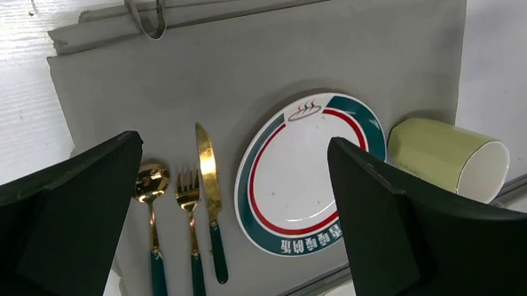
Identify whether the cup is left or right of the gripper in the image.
Right
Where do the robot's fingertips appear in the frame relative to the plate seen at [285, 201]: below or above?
Above
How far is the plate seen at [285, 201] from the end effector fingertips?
27.9 centimeters
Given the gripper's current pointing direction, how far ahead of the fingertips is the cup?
9.6 centimeters
